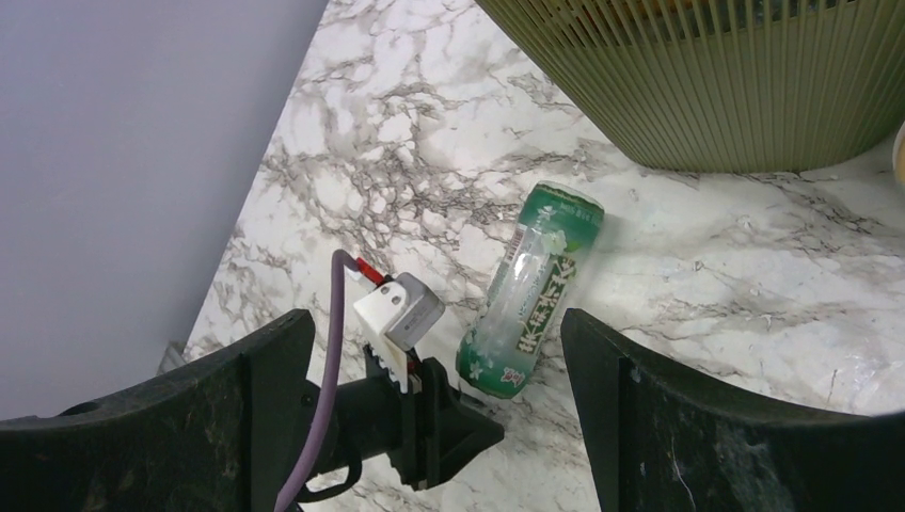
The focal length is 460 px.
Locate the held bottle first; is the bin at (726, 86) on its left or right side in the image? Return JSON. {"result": "right"}
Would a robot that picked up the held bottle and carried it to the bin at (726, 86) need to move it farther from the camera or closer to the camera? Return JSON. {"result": "closer"}
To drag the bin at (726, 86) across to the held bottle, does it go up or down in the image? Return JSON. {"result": "down"}
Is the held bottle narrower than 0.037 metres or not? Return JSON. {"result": false}
